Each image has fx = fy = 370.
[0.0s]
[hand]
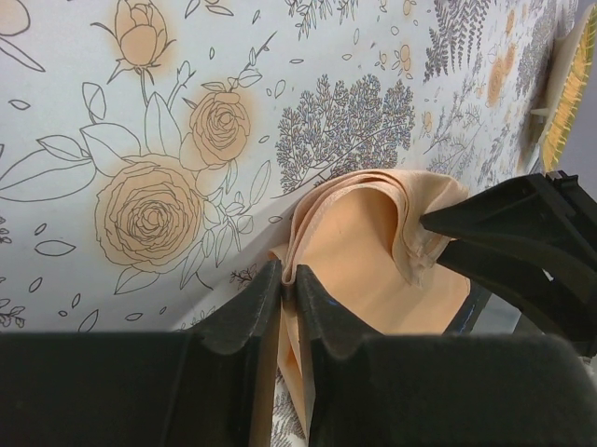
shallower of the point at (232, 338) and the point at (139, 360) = the point at (139, 360)
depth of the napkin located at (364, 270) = 0.234 metres
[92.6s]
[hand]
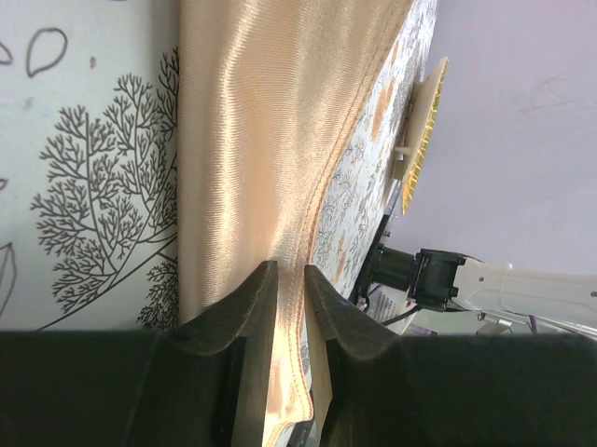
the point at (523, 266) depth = 0.779 metres
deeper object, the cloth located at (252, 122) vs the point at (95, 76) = the cloth located at (252, 122)
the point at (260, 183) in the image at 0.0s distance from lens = 0.157 metres
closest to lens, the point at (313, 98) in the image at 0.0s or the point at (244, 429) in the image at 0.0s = the point at (244, 429) in the image at 0.0s
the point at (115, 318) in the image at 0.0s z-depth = 0.123 metres
